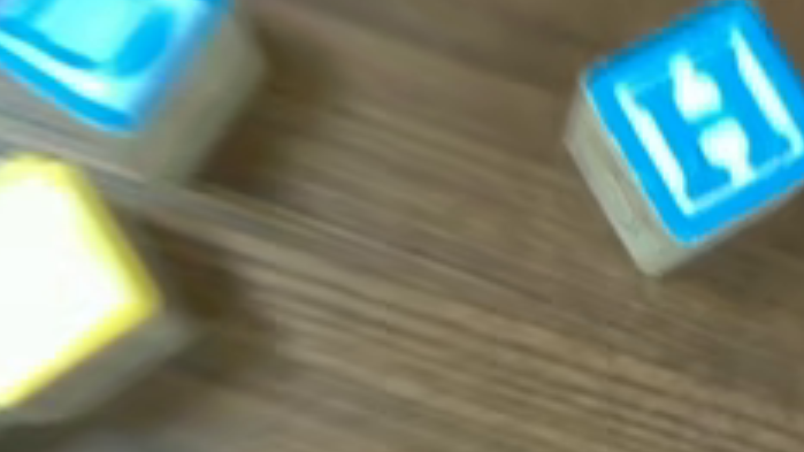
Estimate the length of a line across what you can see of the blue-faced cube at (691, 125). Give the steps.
Actual size ≈ 3.2 cm
Endpoints: (641, 42), (747, 219)
Size in the image = sqrt((747 - 641)^2 + (219 - 42)^2) = 206 px
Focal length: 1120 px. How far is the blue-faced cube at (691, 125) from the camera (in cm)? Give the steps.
Distance from the camera = focal length * actual size / size in the image = 1120 * 3.2 / 206 = 17.4 cm
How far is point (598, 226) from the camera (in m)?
0.20
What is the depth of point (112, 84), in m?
0.17
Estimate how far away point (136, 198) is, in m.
0.20
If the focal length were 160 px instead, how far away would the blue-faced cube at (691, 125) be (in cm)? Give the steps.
Distance from the camera = focal length * actual size / size in the image = 160 * 3.2 / 206 = 2.5 cm
